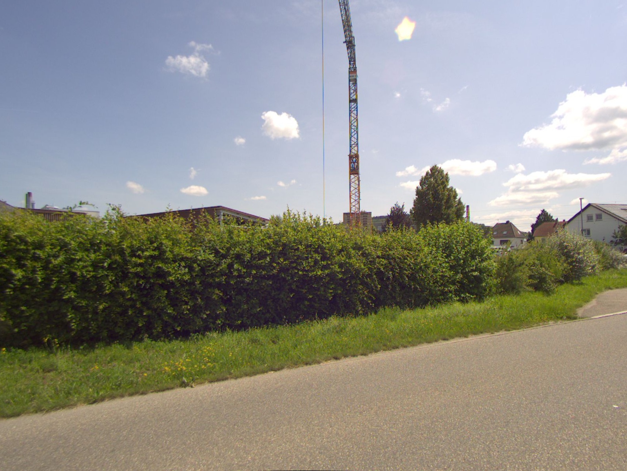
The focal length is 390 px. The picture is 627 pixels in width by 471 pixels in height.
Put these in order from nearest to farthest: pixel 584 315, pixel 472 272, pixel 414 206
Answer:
pixel 584 315
pixel 472 272
pixel 414 206

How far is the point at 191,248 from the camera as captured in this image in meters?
7.66

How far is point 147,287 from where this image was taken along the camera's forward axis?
23.5ft

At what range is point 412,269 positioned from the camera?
1071 cm

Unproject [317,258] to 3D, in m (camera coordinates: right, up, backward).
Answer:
(0.09, -0.51, -9.01)

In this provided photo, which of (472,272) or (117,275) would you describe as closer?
(117,275)

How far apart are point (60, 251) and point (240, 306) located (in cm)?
338

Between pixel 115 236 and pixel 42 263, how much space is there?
3.77 feet

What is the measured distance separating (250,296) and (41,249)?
12.8ft

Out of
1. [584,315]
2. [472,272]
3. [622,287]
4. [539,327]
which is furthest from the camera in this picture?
[622,287]

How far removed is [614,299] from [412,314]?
323 inches

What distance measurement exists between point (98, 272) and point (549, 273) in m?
16.4

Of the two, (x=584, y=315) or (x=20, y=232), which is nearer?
(x=20, y=232)

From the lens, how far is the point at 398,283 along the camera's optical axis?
1071 centimetres

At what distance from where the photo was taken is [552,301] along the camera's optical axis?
11.1 metres

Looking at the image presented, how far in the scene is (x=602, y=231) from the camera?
74117mm

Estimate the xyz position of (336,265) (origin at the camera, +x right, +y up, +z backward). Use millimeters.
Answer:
(565, -705, -9378)

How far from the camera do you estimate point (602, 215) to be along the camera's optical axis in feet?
243

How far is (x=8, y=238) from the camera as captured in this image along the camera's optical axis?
5908mm

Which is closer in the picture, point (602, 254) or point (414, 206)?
point (602, 254)

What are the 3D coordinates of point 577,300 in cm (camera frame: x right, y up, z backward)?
(819, -193, -1212)

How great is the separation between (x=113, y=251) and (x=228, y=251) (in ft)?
6.77

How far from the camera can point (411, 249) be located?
10929 mm
